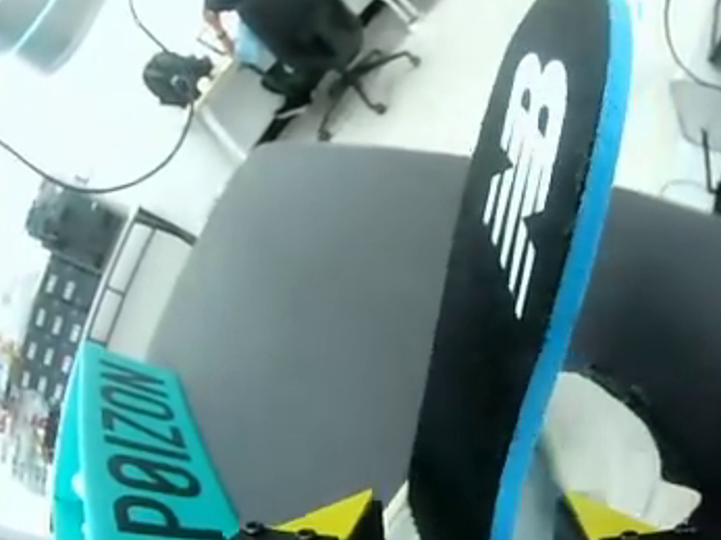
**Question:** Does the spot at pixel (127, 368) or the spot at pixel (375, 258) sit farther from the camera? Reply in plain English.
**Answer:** As for the spot at pixel (127, 368) and the spot at pixel (375, 258), the farther away is the spot at pixel (127, 368).

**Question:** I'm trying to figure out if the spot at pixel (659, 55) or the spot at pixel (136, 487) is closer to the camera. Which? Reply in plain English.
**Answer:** Weighing the spot at pixel (659, 55) against the spot at pixel (136, 487) for camera distance, the nearer is the spot at pixel (136, 487).

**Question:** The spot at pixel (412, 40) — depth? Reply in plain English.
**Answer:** The camera sees the spot at pixel (412, 40) at a depth of 2.376 m.

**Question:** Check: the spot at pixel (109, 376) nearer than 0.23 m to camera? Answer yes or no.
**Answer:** no

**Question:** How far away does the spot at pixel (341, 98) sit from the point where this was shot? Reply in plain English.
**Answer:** The distance between the camera and the spot at pixel (341, 98) comes out to 2.589 m.

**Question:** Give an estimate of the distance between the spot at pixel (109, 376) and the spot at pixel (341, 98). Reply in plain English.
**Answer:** Straight-line distance, the spot at pixel (109, 376) to the spot at pixel (341, 98): 2.415 m.

